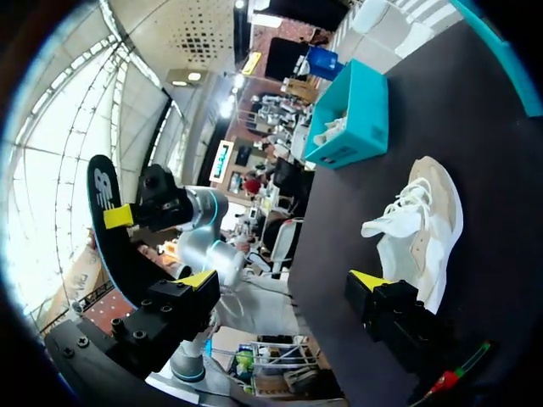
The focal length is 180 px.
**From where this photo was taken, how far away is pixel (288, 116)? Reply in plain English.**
Pixel (288, 116) sits 457.3 cm from the camera.

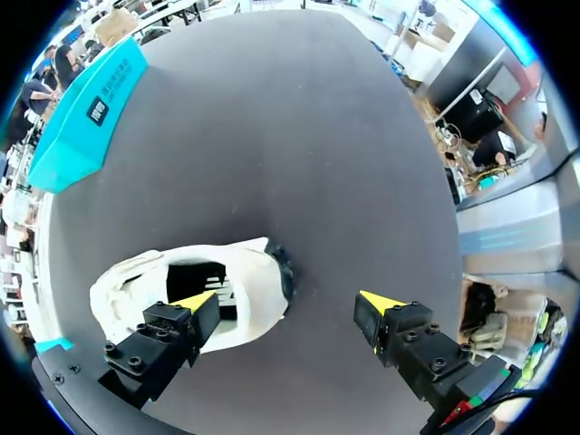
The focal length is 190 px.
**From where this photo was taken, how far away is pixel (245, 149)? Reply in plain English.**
Pixel (245, 149) sits 24.2 cm from the camera.

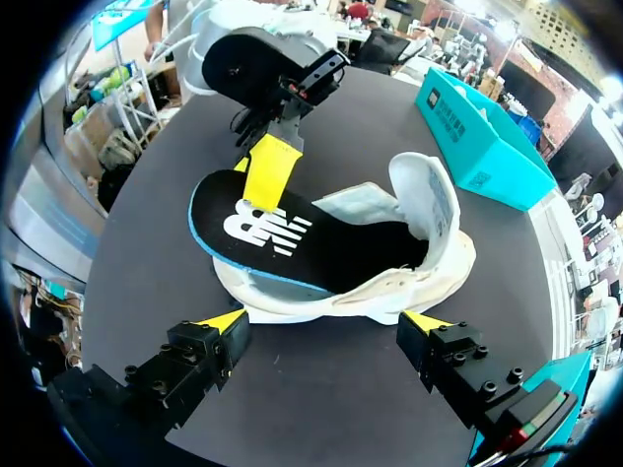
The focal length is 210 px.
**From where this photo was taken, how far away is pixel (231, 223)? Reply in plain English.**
Pixel (231, 223) sits 10.4 cm from the camera.

